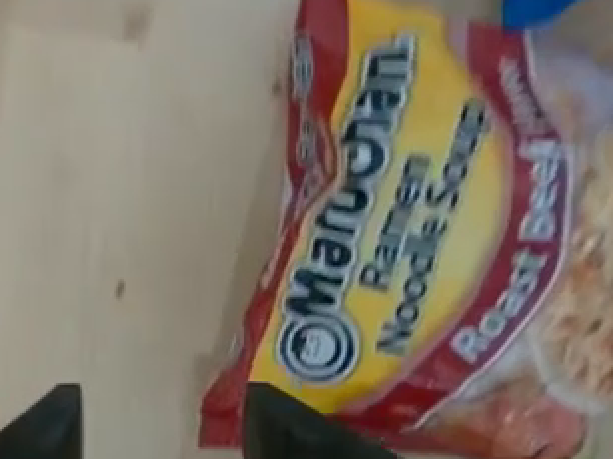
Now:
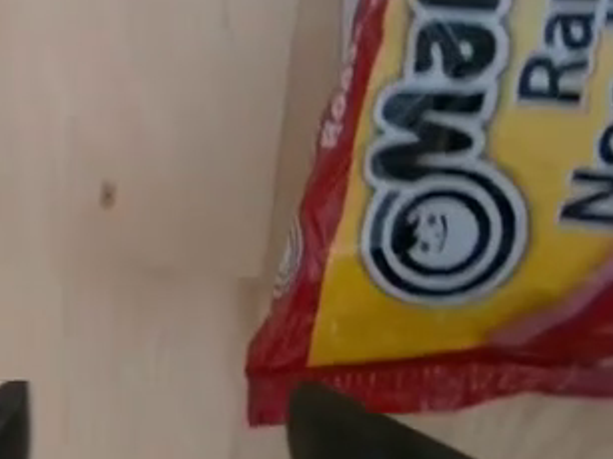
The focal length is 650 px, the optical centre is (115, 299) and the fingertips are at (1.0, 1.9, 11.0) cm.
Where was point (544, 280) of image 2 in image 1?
[367, 379]
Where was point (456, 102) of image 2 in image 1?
[329, 280]
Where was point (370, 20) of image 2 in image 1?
[292, 226]
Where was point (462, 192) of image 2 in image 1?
[329, 326]
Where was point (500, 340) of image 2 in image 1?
[345, 410]
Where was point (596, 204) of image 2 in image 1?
[393, 343]
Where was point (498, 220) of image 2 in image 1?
[345, 344]
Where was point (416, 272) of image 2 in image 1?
[302, 366]
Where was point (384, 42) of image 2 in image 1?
[298, 240]
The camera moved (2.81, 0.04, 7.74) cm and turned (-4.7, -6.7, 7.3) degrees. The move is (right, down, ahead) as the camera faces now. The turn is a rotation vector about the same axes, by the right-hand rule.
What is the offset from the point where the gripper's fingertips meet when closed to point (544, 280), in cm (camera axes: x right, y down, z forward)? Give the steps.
Match in image 1: (367, 379)
Lens distortion: small
Without the rotation = (367, 379) rotated by (4.7, 6.7, -7.3) degrees = (463, 289)
Parallax in x = 463 - 544 = -81 px
Pixels from centre = 463 - 115 = 348 px
Depth = (focal length * move right - pixels from centre * move ahead) / parallax = (650 * 2.81 - 348 * 7.74) / (-81) = (1826.5 - 2693.52) / (-81) = -867.02 / (-81) = 10.7 cm
Right of the camera = (x - centre x) * depth / focal length = (544 - 115) * 10.7 / 650 = 7.1 cm
Down from the camera = (y - centre y) * depth / focal length = (280 - 299) * 10.7 / 650 = -0.3 cm
Offset = (right, down, depth) - fingertips = (7.1, -0.3, 10.7) - (1.0, 1.9, 11.0) = (6.1, -2.2, -0.3) cm
Would the fingertips close on that exact spot? no
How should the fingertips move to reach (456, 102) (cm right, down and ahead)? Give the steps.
Match in image 1: (329, 280)
Lens distortion: small
Without the rotation = (329, 280) rotated by (4.7, 6.7, -7.3) degrees = (411, 191)
Parallax in y = 191 - 102 = 89 px
Pixels from centre = 191 - 299 = -108 px
Depth = (focal length * move down - pixels from centre * move ahead) / parallax = (650 * 0.04 - (-108) * 7.74) / 89 = (26 - (-835.92)) / 89 = 861.92 / 89 = 9.7 cm
Right of the camera = (x - centre x) * depth / focal length = (456 - 115) * 9.7 / 650 = 5.1 cm
Down from the camera = (y - centre y) * depth / focal length = (102 - 299) * 9.7 / 650 = -2.9 cm
Offset = (right, down, depth) - fingertips = (5.1, -2.9, 9.7) - (1.0, 1.9, 11.0) = (4.1, -4.8, -1.3) cm
Would the fingertips close on that exact spot? no
